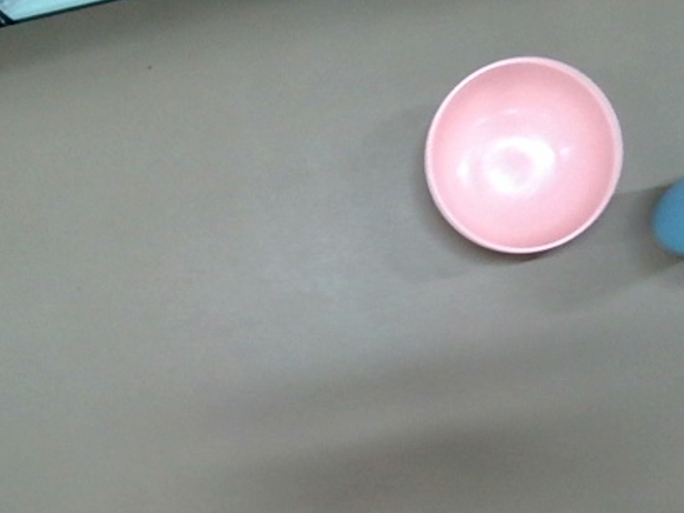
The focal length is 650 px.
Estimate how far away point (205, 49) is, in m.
0.516
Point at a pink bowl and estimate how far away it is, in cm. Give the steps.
Location: (525, 145)
Endpoints: (426, 154), (621, 154)
Apparent span = 621 - 426 = 195 px
Real span ≈ 13.6 cm
Distance = focal length × real span / apparent span = 650 × 13.6 / 195 = 45.3 cm
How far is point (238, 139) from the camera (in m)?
0.519
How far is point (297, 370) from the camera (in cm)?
52.9
